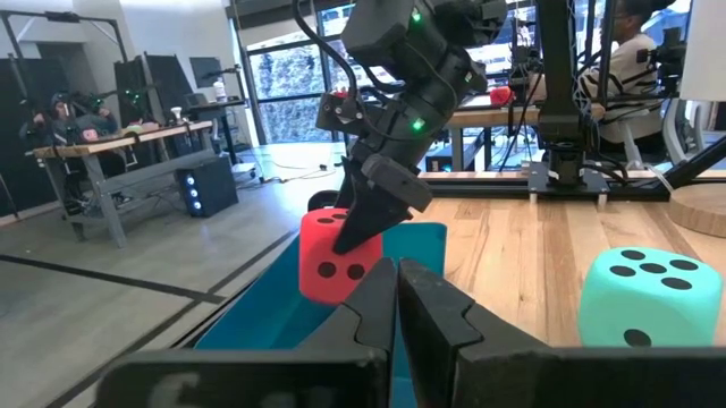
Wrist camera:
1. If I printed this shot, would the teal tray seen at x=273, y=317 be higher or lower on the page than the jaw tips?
Lower
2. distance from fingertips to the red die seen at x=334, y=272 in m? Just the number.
0.242
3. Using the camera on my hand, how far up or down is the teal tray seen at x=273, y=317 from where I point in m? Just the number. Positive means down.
0.192
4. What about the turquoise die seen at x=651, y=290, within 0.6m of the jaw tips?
Yes
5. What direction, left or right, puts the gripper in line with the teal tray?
left
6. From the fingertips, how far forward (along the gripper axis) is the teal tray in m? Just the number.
0.235
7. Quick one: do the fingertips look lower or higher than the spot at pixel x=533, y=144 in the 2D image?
Lower
